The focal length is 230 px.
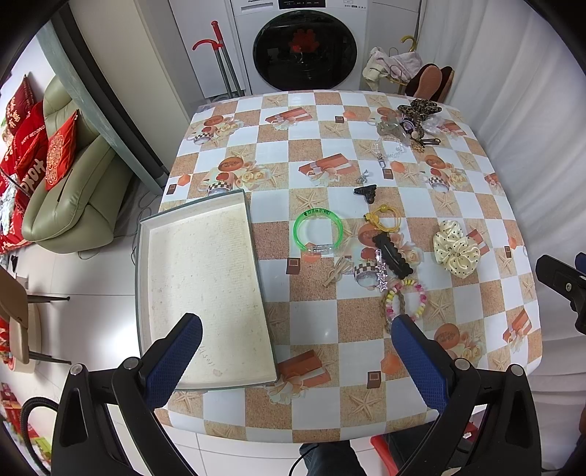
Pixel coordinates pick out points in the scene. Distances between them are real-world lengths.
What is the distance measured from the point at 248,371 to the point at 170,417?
17.2 cm

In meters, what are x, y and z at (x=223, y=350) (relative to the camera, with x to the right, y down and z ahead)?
(-0.103, 0.143, 0.290)

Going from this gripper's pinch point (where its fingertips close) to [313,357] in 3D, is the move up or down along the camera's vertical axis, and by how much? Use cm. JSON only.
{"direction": "down", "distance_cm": 11.2}

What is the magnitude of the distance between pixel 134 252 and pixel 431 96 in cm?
159.4

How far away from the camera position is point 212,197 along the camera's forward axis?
35.1 cm

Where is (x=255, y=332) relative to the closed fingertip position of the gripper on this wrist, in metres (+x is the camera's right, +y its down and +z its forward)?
(-0.056, 0.080, 0.169)

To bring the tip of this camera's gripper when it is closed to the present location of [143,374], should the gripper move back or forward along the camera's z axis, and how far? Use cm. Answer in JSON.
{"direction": "back", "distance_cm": 7.2}

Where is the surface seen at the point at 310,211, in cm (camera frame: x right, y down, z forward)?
(2.4, -6.1, 35.2)

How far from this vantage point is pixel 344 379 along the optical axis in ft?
0.89

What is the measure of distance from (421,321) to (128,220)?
56.68 inches

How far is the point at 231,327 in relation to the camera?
0.30 metres

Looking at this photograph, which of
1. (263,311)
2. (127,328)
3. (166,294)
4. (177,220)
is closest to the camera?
(263,311)

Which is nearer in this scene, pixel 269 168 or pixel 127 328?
pixel 269 168

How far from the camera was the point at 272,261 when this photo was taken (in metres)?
0.34

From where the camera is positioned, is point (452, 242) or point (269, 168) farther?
point (269, 168)

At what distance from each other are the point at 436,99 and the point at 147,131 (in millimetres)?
1315

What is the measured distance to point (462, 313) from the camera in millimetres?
285

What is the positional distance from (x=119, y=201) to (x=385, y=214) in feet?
4.03

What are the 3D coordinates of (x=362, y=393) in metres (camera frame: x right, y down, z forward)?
(0.092, 0.197, 0.259)

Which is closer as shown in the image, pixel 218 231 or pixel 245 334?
pixel 245 334

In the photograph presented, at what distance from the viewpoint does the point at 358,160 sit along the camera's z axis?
1.311 ft

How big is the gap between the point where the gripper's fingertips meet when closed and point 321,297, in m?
0.19

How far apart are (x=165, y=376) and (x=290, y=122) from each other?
506 mm

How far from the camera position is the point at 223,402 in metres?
0.26

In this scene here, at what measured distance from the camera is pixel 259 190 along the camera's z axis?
387 millimetres

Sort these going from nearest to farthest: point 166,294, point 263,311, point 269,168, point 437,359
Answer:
point 437,359 → point 263,311 → point 166,294 → point 269,168

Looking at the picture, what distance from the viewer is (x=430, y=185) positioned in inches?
14.64
